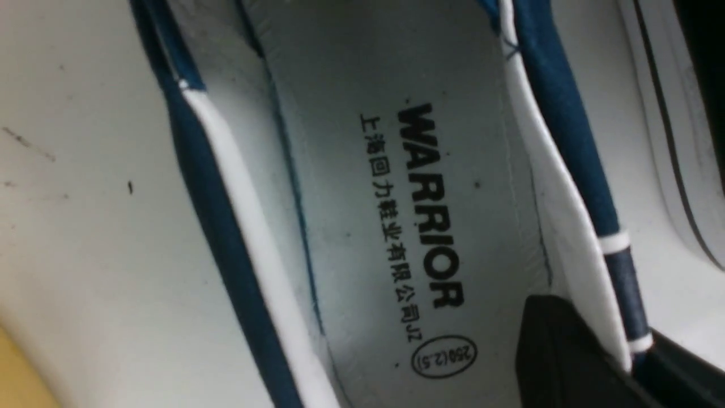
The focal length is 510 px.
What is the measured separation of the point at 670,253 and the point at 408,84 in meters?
0.098

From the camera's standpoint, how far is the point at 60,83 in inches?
5.20

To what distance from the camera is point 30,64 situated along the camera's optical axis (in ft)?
0.428

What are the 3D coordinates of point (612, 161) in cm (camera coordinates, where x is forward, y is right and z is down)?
(14.6, 7.0, -1.4)

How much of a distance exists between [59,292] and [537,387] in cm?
12.9

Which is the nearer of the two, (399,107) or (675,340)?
(399,107)

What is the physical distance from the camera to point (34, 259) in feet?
0.467

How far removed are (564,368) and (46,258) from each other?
0.442ft

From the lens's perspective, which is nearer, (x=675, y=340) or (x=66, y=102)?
(x=66, y=102)

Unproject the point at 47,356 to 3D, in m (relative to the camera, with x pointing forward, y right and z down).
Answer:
(0.149, -0.092, 0.042)

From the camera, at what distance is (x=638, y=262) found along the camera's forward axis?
15.5 cm

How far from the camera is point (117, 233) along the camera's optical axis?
0.467 ft

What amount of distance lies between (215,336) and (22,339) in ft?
0.178

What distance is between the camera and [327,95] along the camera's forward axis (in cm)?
12.3

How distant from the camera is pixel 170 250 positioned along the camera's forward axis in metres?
0.145

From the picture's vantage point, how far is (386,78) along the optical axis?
0.396ft

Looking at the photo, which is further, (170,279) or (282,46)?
(170,279)

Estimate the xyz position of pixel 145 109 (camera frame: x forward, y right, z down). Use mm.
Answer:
(135, -58, -27)

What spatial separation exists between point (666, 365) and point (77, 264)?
5.62 inches

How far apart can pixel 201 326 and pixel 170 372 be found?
0.057ft

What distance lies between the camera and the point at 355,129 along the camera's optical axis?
0.124m
